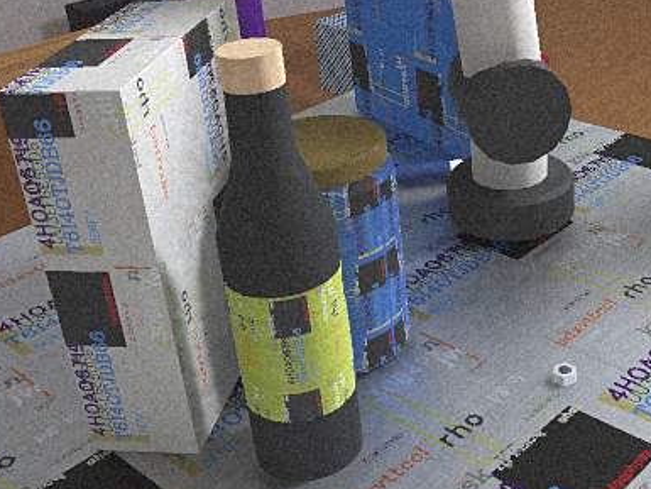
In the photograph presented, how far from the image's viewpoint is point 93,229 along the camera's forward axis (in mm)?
516

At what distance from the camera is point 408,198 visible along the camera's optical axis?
0.827 m

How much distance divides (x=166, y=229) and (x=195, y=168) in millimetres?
50

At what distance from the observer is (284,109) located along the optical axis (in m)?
0.468

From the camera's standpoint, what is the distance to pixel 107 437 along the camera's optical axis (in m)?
0.584

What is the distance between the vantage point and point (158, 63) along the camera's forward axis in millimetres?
512

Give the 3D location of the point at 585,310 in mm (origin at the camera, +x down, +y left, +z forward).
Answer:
(44, -172, 651)

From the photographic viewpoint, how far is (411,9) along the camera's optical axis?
0.871m

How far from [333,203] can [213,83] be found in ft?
0.334

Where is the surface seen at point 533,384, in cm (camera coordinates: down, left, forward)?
(8.4, -12.4, 59.0)

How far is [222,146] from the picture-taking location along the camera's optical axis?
600 mm

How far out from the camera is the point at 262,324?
499mm

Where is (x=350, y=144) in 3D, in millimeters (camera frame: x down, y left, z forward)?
(-57, -15, 574)

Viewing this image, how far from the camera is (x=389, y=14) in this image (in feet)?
2.971
